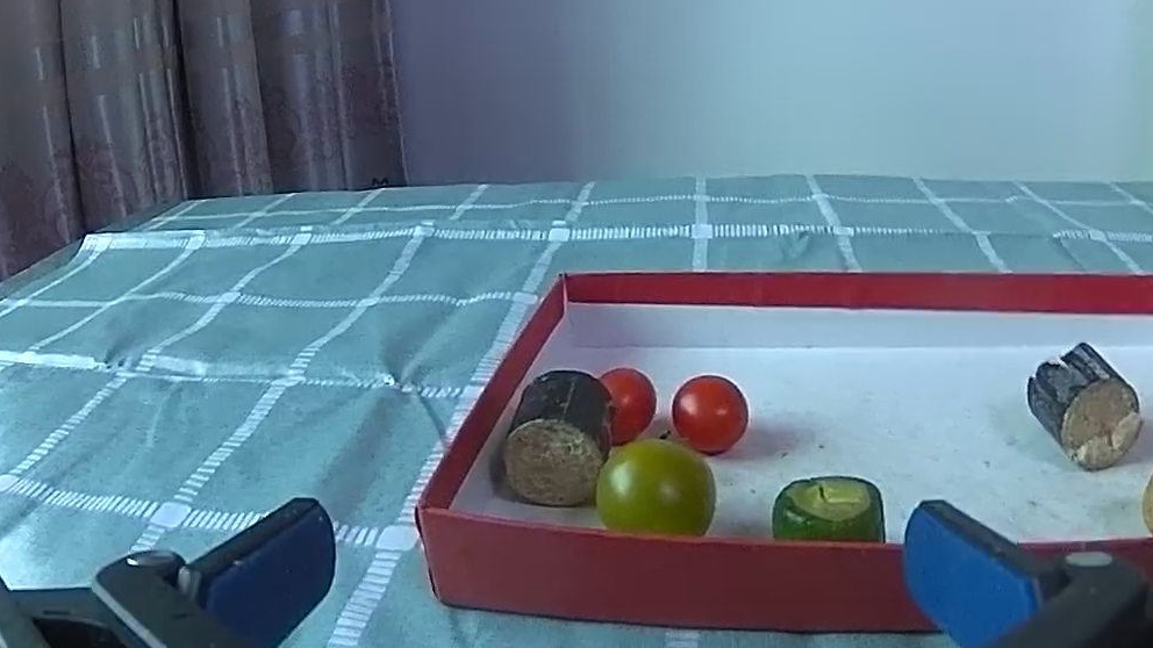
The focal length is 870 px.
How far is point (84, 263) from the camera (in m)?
0.561
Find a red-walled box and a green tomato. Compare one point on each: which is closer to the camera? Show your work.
Red-walled box: at (893, 381), depth ≈ 34.2 cm
Green tomato: at (654, 486), depth ≈ 23.6 cm
Depths: 23.6 < 34.2
Closer to the camera: green tomato
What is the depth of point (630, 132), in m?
1.273
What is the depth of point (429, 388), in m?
0.359
